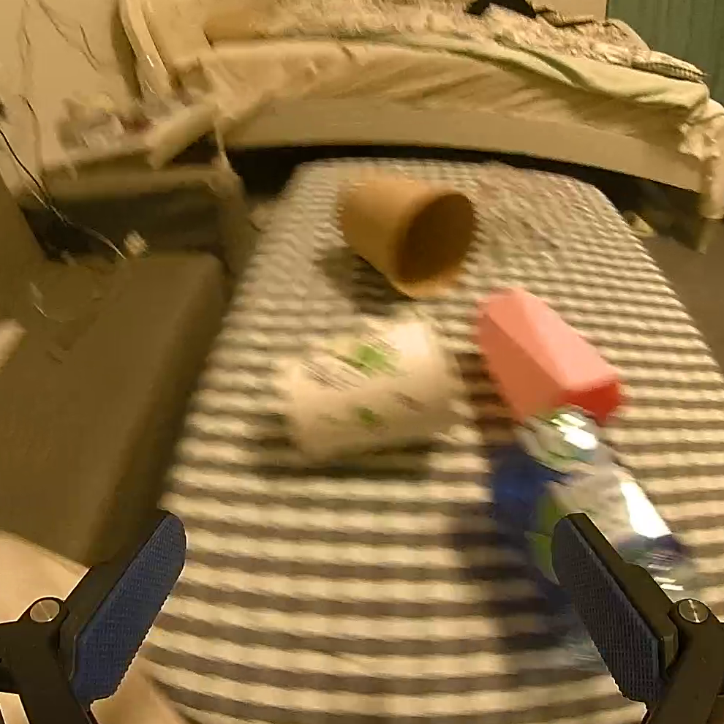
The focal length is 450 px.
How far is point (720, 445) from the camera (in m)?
0.25
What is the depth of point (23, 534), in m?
0.41
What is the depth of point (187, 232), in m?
0.77
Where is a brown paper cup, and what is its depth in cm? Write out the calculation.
Pixel: (426, 225)
Edges: (339, 222), (467, 250)
Size in pixels = sqrt((467 - 339)^2 + (250 - 222)^2) = 131 px
Real size: about 10.6 cm
Depth = focal length * real size / size in pixels = 450 * 10.6 / 131 = 36.4 cm
